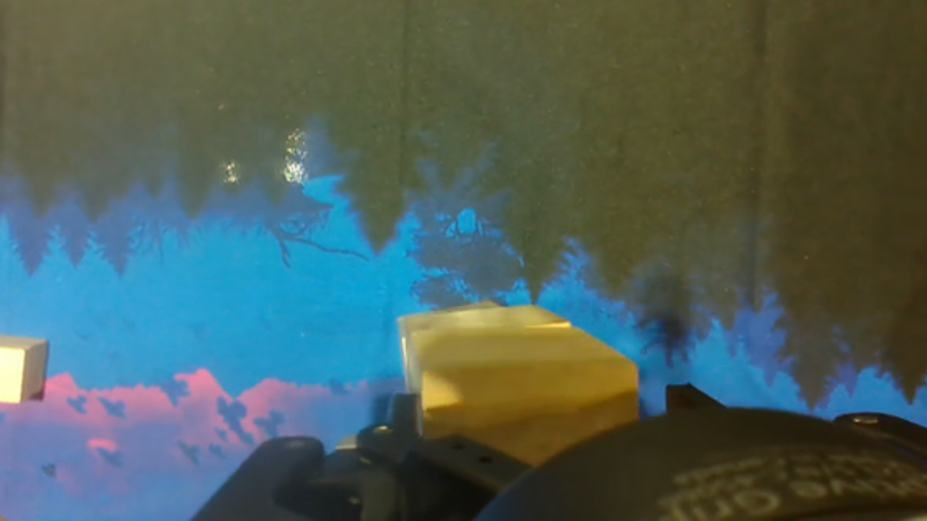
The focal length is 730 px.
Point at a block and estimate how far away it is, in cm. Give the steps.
Pixel: (5, 359)
Opposite edges: (2, 401), (8, 336)
Span in the image = sqrt((8 - 2)^2 + (401 - 336)^2) = 65 px
Actual span ≈ 3.5 cm
Distance = focal length * actual span / span in the image = 730 * 3.5 / 65 = 39.3 cm
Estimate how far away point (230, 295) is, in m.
0.43
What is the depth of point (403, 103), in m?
0.43
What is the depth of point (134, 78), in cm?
42.0
